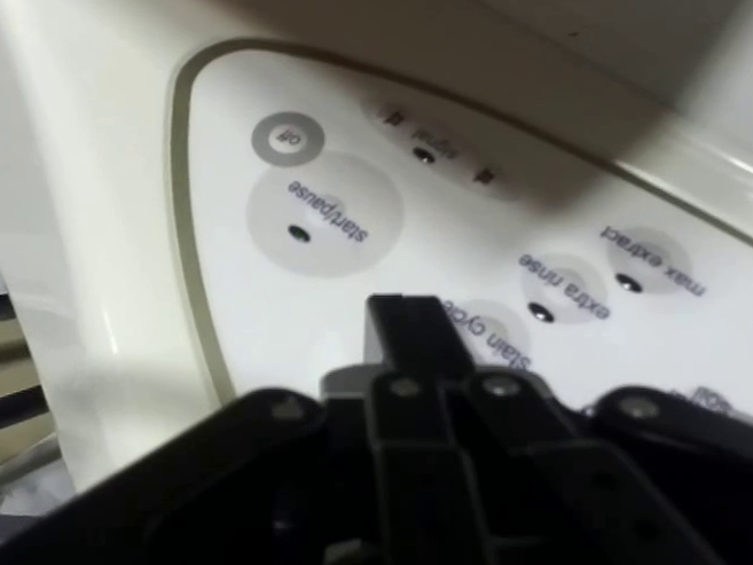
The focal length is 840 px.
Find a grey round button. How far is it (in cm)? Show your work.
Position in the image: (284, 133)
Edges: (252, 139), (323, 139)
Apparent size = 323 − 252 = 71 px
Real size ≈ 1.8 cm
Distance from the camera = focal length × real size / apparent size = 840 × 1.8 / 71 = 21.3 cm
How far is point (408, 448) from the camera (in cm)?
10.5
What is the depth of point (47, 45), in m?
0.24
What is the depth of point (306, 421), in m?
0.12
